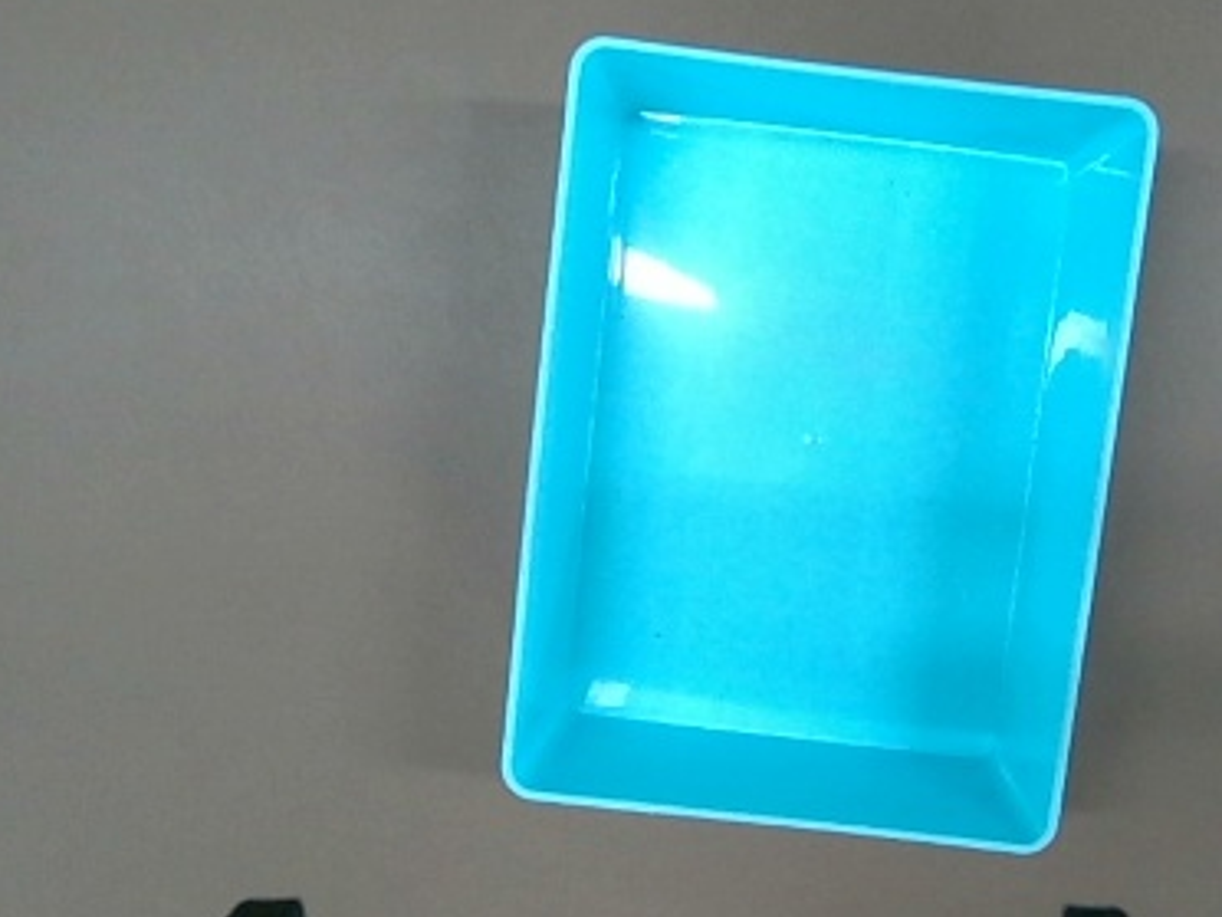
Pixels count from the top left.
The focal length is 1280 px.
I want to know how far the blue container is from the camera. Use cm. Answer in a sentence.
The blue container sits about 62.7 centimetres away.
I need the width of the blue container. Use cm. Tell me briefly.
About 24.8 centimetres across.
